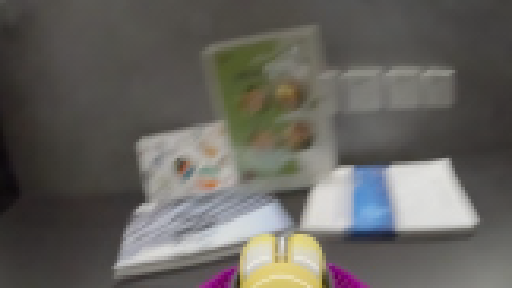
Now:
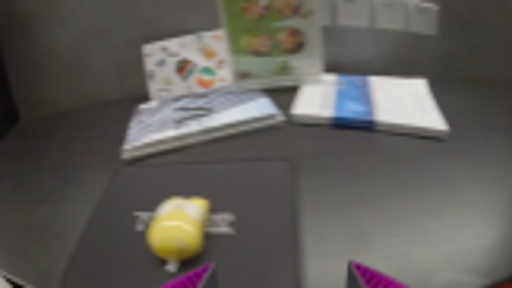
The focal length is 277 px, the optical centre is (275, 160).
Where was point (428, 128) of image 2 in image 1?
[455, 226]
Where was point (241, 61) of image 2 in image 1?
[246, 158]
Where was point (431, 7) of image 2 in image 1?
[446, 75]
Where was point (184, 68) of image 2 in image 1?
[183, 167]
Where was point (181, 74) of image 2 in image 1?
[181, 173]
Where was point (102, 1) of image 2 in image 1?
[94, 85]
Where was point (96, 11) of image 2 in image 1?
[89, 95]
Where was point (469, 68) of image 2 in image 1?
[489, 134]
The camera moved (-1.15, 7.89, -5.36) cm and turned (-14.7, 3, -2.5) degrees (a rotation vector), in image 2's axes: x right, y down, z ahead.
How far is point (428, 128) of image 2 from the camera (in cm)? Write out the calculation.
Match in image 1: (455, 226)
Lens distortion: too large to triangulate
Depth by eye ≈ 45.2 cm
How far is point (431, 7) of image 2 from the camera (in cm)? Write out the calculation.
Match in image 1: (446, 75)
Lens distortion: too large to triangulate
Depth by eye ≈ 56.5 cm
